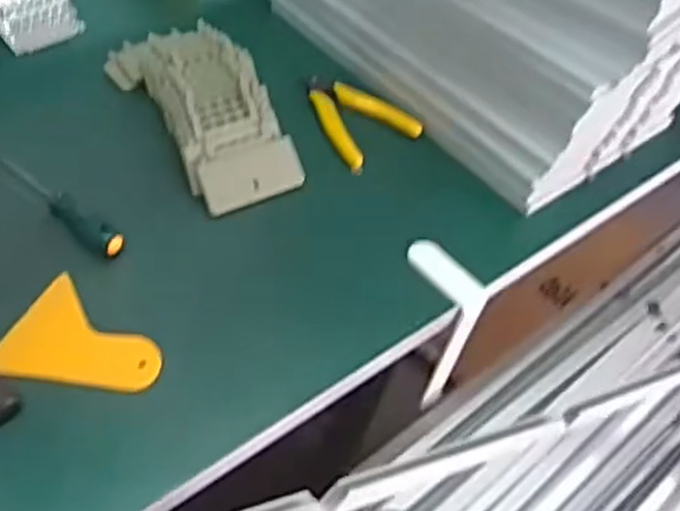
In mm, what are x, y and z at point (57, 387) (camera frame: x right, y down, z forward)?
(-187, 87, 496)

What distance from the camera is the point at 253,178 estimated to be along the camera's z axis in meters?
0.61

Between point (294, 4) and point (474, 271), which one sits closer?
point (474, 271)

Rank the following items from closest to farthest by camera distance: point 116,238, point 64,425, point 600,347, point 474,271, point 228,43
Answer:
point 64,425 → point 116,238 → point 474,271 → point 228,43 → point 600,347

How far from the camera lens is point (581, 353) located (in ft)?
2.41

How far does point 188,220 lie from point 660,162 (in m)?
0.42

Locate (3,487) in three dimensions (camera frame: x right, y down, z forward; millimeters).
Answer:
(-198, 136, 444)

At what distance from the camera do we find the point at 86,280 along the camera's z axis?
1.753 ft

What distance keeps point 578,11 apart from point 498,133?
0.12 metres

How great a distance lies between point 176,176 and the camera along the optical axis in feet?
1.96

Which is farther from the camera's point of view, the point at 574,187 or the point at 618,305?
the point at 618,305

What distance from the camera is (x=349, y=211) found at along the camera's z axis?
0.62 metres

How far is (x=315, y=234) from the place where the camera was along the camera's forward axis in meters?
0.61

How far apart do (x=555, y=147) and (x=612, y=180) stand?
120mm

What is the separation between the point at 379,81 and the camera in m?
0.70

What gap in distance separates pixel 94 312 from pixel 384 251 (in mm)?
225

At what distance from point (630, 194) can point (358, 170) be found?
239 mm

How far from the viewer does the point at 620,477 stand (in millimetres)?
699

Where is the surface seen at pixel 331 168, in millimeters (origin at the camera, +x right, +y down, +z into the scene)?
(-9, -74, 641)

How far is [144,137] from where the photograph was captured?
622 mm

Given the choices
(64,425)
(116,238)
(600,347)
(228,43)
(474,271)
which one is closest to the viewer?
(64,425)

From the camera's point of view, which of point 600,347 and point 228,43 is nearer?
point 228,43

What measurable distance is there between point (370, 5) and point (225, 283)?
0.28m
